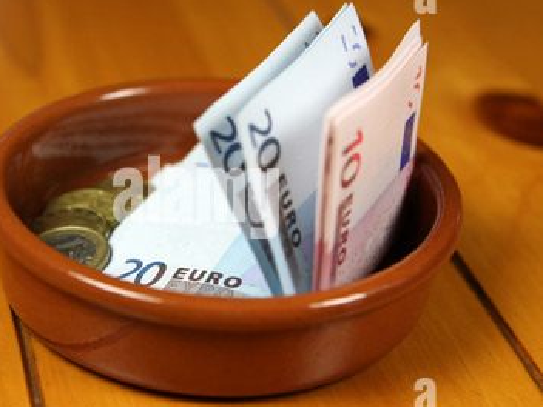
depth to the folded banknote @ (367,167) (mm) ... 362
depth to the 20 euro note @ (300,141) (mm) ... 368
depth to the terracotta bowl (mm) ... 344
depth to the surface at (542,261) (mm) ... 438
